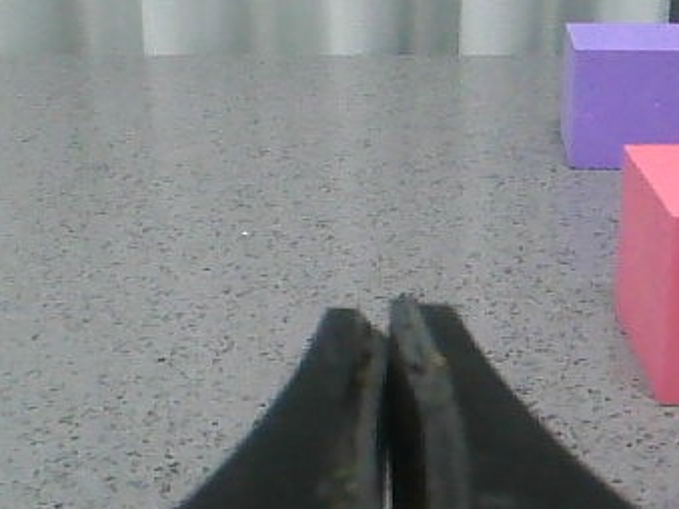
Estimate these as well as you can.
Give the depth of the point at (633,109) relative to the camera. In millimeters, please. 456
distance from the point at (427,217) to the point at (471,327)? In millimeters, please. 97
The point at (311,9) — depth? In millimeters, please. 710
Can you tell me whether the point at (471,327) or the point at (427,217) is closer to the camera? point at (471,327)
